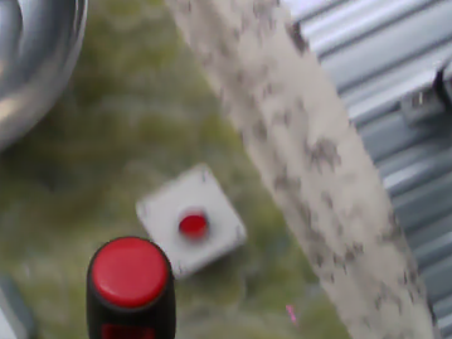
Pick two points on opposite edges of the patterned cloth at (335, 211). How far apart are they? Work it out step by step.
Physical size ≈ 9.9 cm
Edge pixels: (294, 235), (382, 186)
Size in pixels = √((382 - 294)² + (235 - 186)²) = 101 px
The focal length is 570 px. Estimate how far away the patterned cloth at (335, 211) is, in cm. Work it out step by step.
Depth = focal length · physical size / size in pixels = 570 · 9.9 / 101 = 55.9 cm
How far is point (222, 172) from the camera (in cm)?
56.8
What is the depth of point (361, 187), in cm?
56.7
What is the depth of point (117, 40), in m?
0.557
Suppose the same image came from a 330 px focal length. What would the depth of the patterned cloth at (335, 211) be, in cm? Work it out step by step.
Depth = focal length · physical size / size in pixels = 330 · 9.9 / 101 = 32.3 cm
